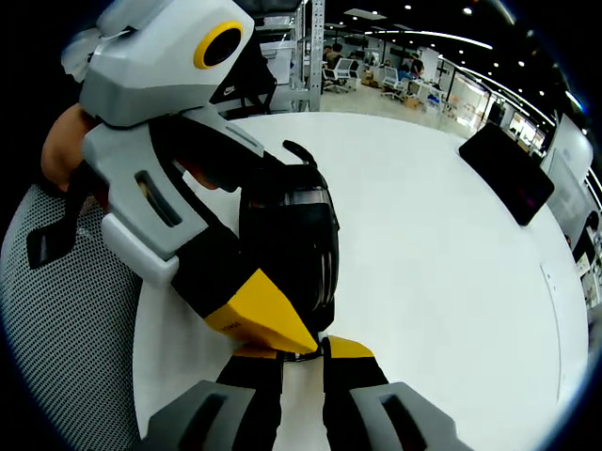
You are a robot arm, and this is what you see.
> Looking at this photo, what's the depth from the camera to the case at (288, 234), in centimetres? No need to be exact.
Roughly 8 cm from the viewpoint.
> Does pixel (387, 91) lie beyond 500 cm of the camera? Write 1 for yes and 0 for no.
0
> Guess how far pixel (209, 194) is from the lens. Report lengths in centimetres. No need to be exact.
22 cm, roughly.
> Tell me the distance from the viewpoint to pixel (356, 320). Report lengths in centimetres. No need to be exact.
14 cm.
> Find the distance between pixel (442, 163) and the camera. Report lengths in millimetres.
I'd say 282 mm.
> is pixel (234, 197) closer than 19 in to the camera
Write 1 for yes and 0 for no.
1
